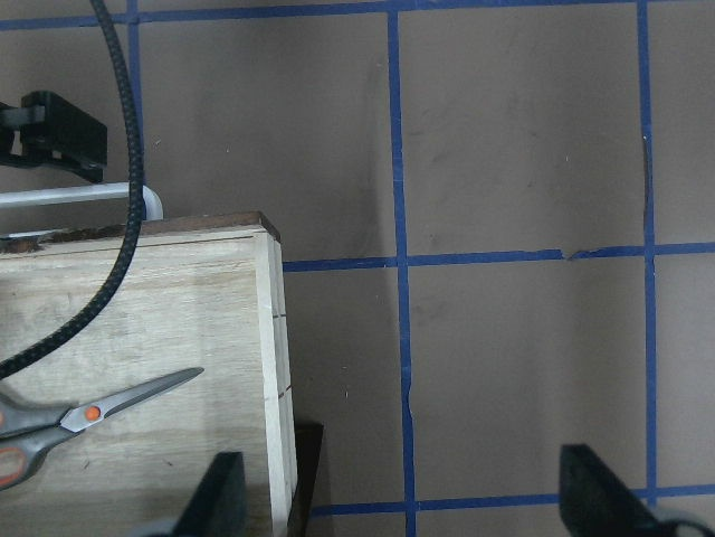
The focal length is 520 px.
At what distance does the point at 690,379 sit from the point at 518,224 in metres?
0.230

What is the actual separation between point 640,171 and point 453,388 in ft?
0.904

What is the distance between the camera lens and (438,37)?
0.487 meters

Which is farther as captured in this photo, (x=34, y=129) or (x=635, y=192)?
(x=635, y=192)

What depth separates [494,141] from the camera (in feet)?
1.616

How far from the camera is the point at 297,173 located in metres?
0.490

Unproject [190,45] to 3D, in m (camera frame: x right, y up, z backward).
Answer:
(-0.157, 0.210, -0.482)

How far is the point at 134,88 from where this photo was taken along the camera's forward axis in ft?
1.582

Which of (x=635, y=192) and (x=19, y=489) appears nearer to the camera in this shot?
(x=19, y=489)

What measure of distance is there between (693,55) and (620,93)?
0.079 metres

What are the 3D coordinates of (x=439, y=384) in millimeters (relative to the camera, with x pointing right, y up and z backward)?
(78, -110, -503)

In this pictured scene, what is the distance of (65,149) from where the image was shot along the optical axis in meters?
0.310

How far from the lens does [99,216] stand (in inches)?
19.26

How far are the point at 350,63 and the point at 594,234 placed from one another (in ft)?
0.932

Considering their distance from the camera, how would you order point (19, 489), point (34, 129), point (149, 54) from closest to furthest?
point (34, 129) → point (19, 489) → point (149, 54)

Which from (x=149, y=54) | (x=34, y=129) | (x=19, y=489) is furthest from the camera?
(x=149, y=54)

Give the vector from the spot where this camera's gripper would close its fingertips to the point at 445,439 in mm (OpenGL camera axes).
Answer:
(71, -106, -345)

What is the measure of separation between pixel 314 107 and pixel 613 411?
41.2 cm

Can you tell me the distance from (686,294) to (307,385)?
1.240ft

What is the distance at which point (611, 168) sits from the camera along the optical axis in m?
0.496

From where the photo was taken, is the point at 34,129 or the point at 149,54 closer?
the point at 34,129

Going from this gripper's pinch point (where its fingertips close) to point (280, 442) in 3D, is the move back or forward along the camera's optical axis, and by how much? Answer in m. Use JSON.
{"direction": "forward", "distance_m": 0.168}

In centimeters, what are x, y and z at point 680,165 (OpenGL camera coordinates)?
(30.9, 10.2, -49.7)

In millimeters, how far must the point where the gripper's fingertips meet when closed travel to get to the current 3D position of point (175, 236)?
228

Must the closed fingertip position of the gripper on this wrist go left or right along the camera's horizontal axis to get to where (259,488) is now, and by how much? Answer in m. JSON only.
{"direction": "left", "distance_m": 0.084}

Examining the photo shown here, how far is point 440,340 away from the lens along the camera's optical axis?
1.642ft

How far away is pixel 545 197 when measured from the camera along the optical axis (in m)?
0.496
